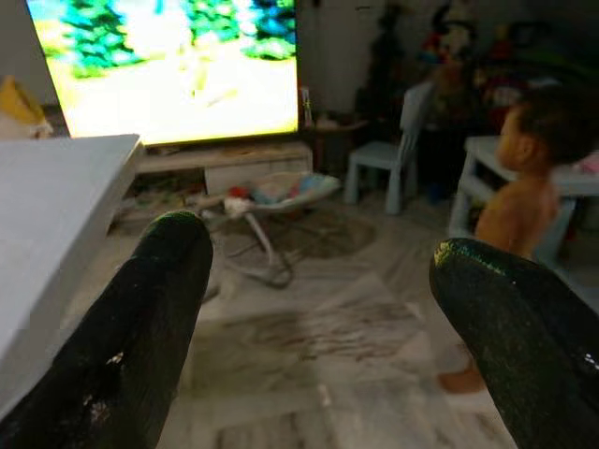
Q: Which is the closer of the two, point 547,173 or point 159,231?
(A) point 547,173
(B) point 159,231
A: (B) point 159,231
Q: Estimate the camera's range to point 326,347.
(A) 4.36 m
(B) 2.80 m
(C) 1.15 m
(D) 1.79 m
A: (C) 1.15 m
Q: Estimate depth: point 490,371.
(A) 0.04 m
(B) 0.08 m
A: (B) 0.08 m
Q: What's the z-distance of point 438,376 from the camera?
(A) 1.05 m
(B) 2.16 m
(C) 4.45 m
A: (A) 1.05 m
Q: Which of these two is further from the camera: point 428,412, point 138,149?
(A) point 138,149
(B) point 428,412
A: (B) point 428,412
